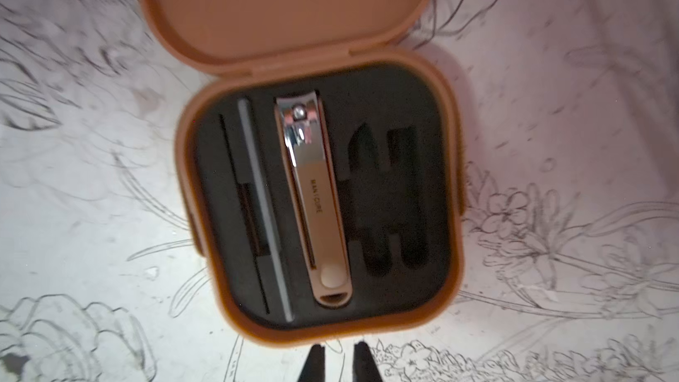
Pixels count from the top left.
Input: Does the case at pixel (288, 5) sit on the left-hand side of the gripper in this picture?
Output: yes
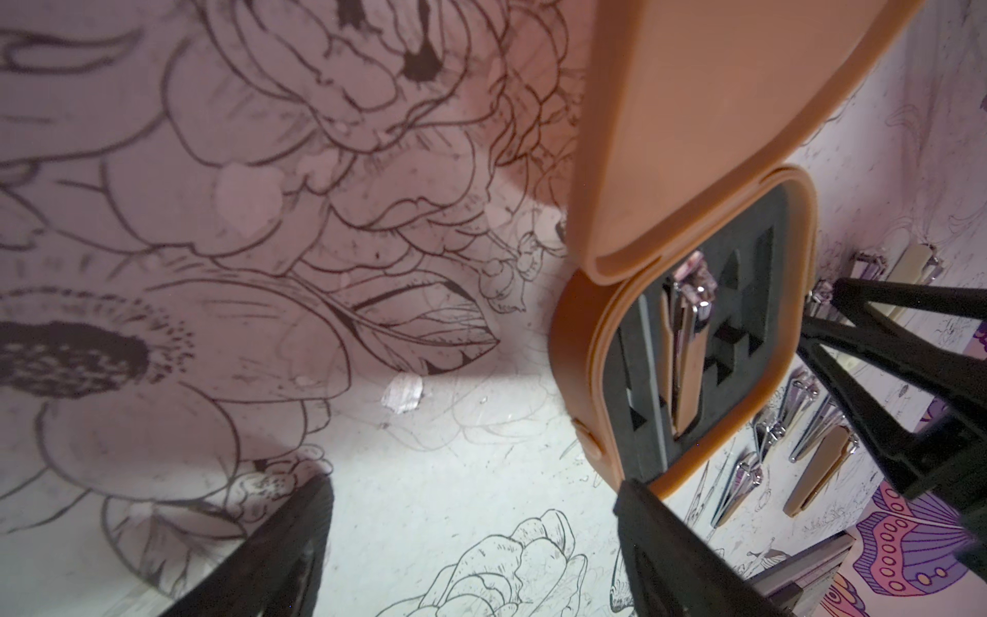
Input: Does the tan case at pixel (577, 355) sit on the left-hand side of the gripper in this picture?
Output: no
